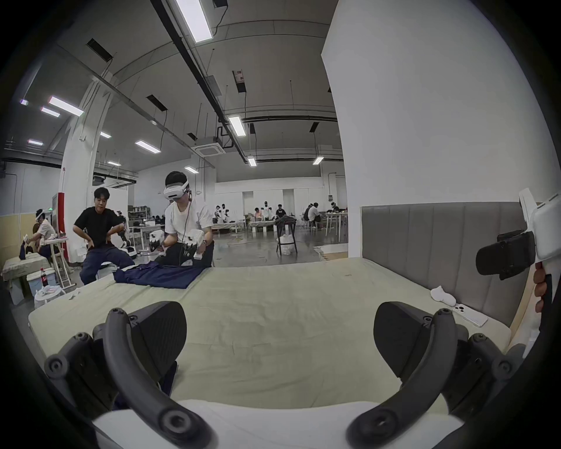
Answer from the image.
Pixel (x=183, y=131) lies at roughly 245 inches from the camera.
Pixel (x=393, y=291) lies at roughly 23 inches from the camera.
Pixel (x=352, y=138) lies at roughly 52 inches from the camera.
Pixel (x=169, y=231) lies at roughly 52 inches from the camera.
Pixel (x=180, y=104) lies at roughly 175 inches from the camera.
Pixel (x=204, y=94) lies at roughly 167 inches from the camera.
